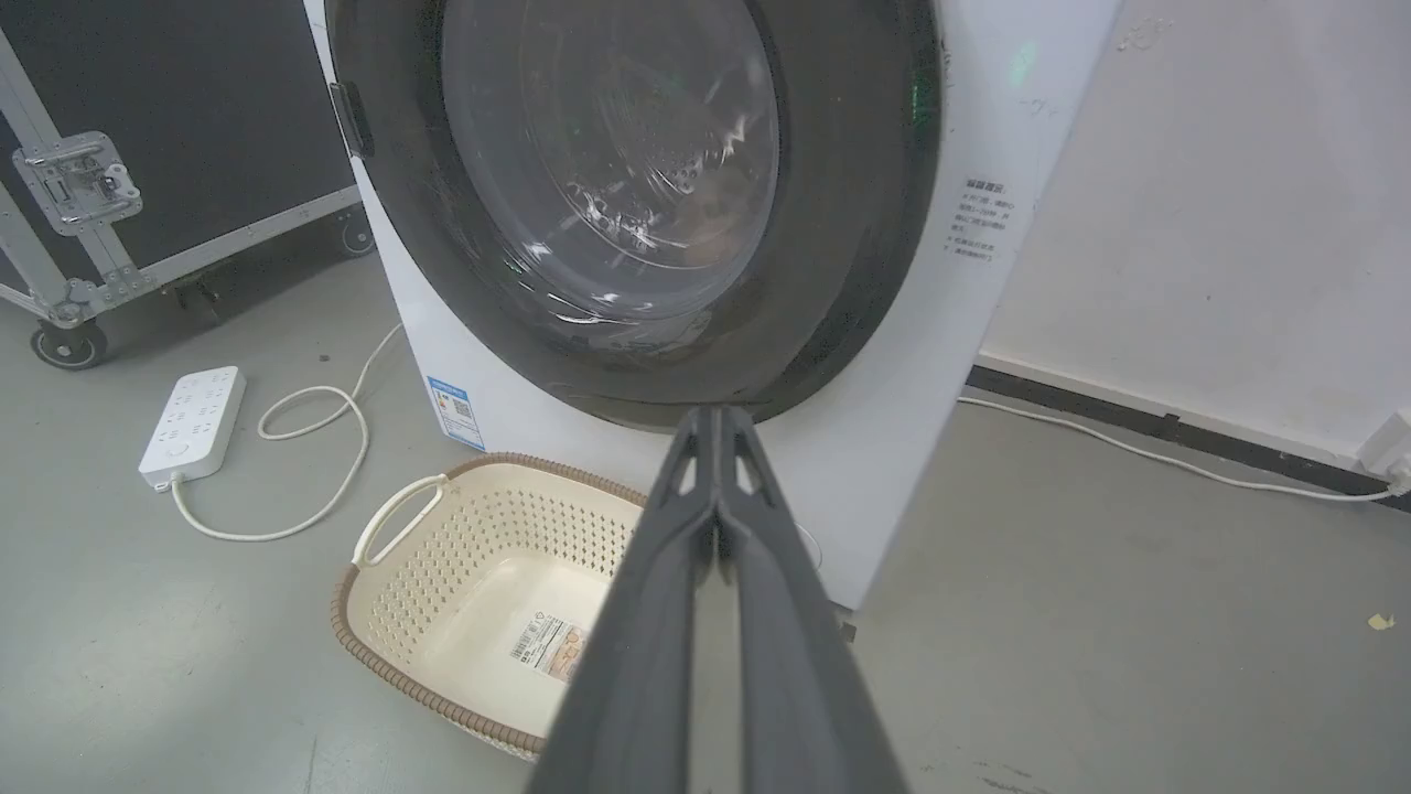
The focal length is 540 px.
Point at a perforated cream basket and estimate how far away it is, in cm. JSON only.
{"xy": [467, 604], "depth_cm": 60.7}
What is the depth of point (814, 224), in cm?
32.4
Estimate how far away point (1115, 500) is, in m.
0.769
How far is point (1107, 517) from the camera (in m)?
0.743
